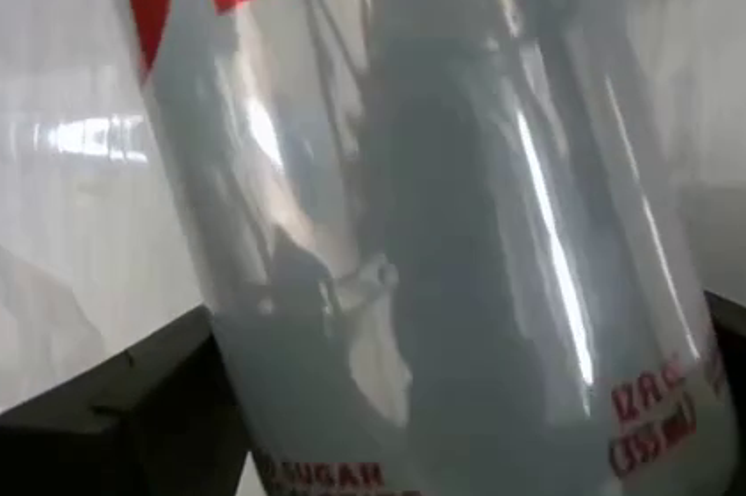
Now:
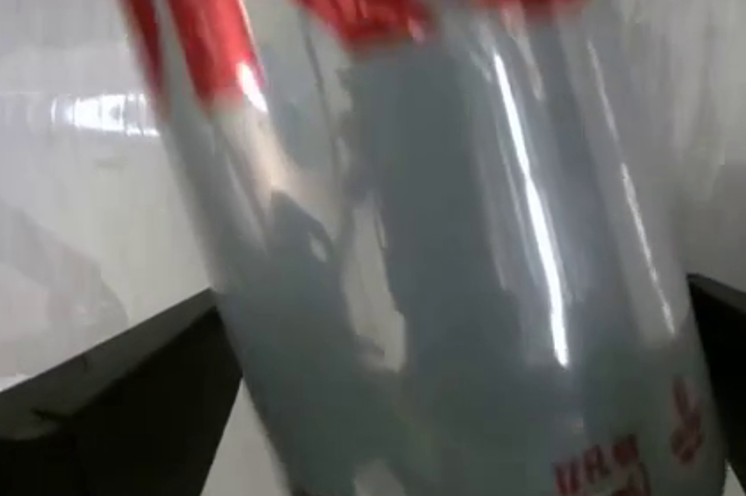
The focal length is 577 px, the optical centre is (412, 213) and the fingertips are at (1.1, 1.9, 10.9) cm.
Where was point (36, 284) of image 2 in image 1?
[7, 314]
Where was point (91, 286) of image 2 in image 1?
[64, 314]
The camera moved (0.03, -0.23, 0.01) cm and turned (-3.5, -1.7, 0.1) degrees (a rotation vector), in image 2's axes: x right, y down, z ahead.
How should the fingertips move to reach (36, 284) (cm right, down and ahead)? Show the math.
Same point in image 1: (7, 314)
Lens distortion: small
Without the rotation = (7, 314) rotated by (3.5, 1.7, -0.1) degrees = (36, 277)
Disparity in y = 277 − 284 = -7 px, too small to triangulate
Depth ≈ 16.0 cm
Right of the camera ≈ -10.6 cm
Down from the camera ≈ 2.0 cm
Offset = (right, down, depth) − fingertips = (-10.6, 2.0, 16.0) − (1.1, 1.9, 10.9) = (-11.7, 0.1, 5.1) cm
Between the fingers? no
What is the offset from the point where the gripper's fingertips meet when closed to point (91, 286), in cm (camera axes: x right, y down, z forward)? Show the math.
Same point in image 1: (64, 314)
Lens distortion: small, but the parallax is too slight for a reliable depth
Depth ≈ 15.4 cm
Right of the camera = (x − centre x) × depth ÷ focal length = (91 − 412) × 15.4 ÷ 577 = -8.6 cm
Down from the camera = (y − centre y) × depth ÷ focal length = (286 − 213) × 15.4 ÷ 577 = 1.9 cm
Offset = (right, down, depth) − fingertips = (-8.6, 1.9, 15.4) − (1.1, 1.9, 10.9) = (-9.7, 0.0, 4.5) cm
Between the fingers? no
